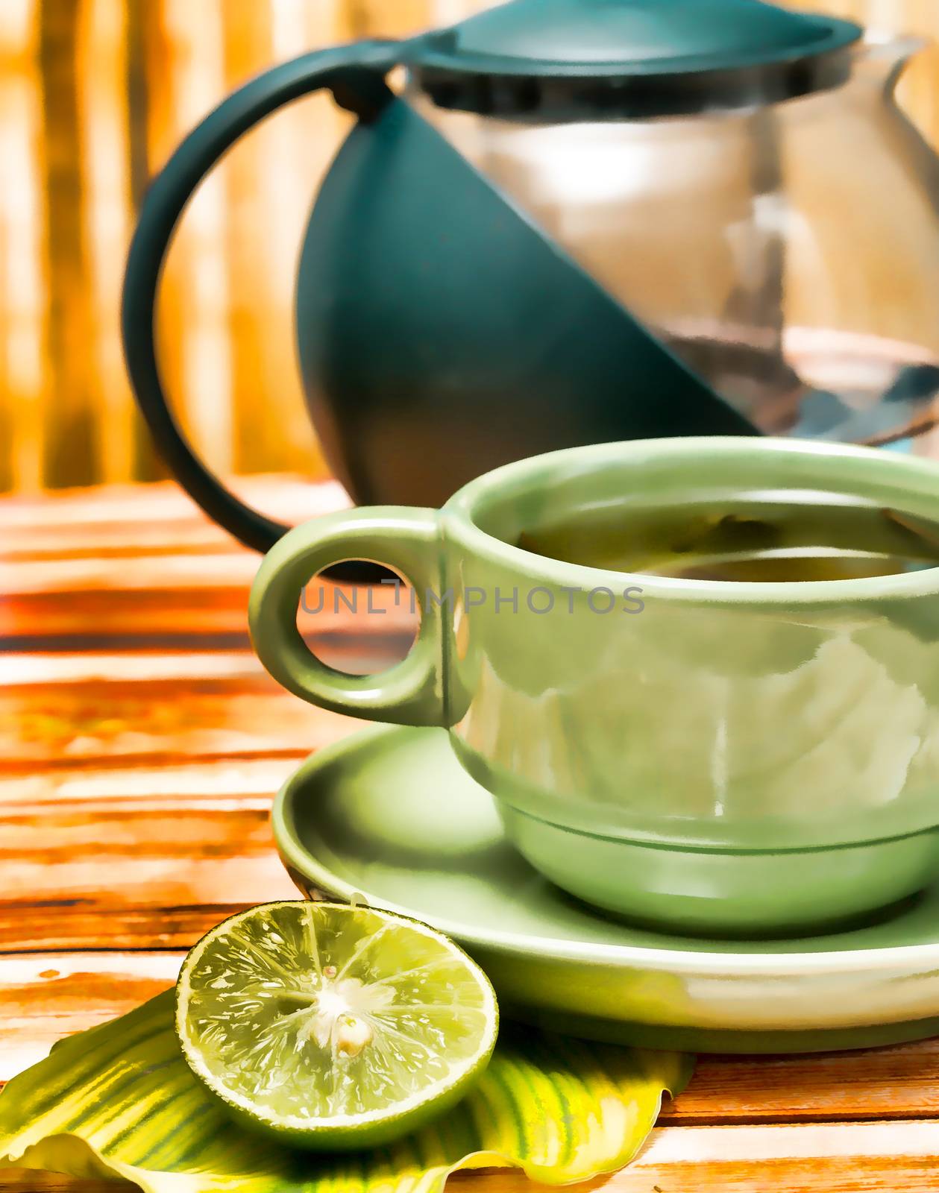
depth at the halved lime: 33.5 cm
depth at the cup handle seen at (322,552): 37.6 cm
depth at the teapot spout: 47.9 cm
depth at the teapot handle seen at (165,212): 47.7 cm
depth at point (418,995): 34.1 cm
depth at point (448,1001): 33.9 cm
